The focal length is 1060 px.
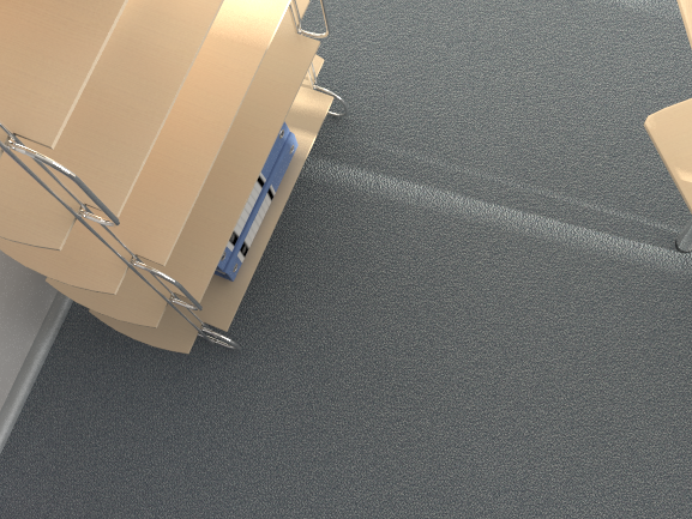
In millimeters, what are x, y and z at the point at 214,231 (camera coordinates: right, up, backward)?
(-242, 50, -1945)

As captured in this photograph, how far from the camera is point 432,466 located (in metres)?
2.17

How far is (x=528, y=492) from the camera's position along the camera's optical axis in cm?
214

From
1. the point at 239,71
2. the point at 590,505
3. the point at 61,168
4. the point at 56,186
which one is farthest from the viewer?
the point at 590,505

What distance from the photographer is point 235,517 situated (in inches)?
85.7

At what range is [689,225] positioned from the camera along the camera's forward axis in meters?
2.12

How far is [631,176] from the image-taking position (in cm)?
230

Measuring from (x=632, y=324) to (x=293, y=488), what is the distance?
779mm

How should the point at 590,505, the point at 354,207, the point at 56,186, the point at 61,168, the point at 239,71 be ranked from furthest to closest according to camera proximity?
the point at 354,207, the point at 590,505, the point at 239,71, the point at 56,186, the point at 61,168

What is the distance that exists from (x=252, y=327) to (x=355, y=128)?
502 mm

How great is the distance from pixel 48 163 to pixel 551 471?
4.32 feet

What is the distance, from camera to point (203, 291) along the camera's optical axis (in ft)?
6.29

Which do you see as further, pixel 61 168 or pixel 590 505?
pixel 590 505

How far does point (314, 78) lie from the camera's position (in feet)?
7.43

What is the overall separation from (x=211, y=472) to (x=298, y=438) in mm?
196

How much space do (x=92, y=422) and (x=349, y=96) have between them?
92cm

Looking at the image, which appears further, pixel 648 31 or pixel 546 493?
pixel 648 31

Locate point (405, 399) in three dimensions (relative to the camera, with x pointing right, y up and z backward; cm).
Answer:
(12, -29, -221)

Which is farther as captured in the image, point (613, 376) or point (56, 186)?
point (613, 376)

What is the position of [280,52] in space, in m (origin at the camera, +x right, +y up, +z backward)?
(-0.13, 0.39, -2.03)

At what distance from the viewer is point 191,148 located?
1.72m

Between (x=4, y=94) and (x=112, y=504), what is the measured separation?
1.22 metres

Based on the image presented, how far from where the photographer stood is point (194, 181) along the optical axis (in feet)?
5.60
